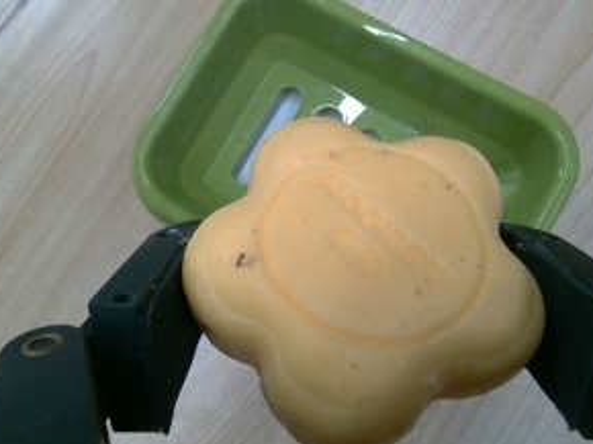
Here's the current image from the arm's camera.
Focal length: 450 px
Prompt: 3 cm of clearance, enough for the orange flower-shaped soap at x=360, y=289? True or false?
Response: False.

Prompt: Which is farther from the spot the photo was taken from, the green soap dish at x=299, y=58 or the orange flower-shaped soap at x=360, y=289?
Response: The green soap dish.

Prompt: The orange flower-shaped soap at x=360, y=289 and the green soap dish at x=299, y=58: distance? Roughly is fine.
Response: 12 cm.

